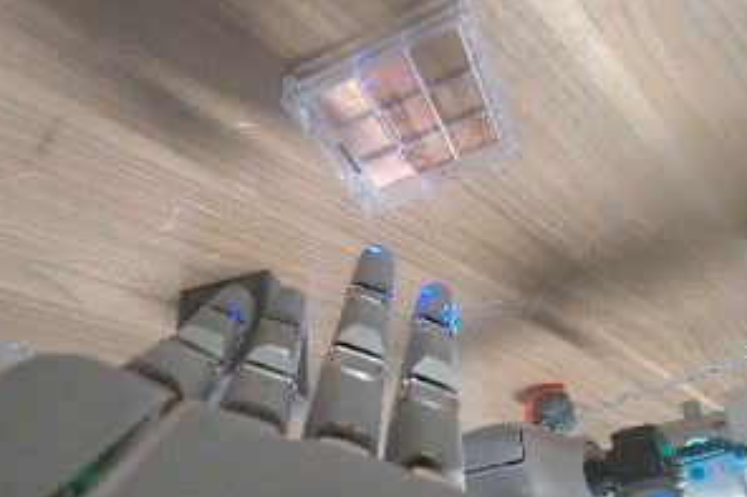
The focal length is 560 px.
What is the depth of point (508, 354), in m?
0.425
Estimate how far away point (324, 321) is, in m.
0.354
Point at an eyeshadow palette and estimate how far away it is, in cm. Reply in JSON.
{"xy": [394, 94], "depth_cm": 20.8}
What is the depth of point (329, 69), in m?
0.199
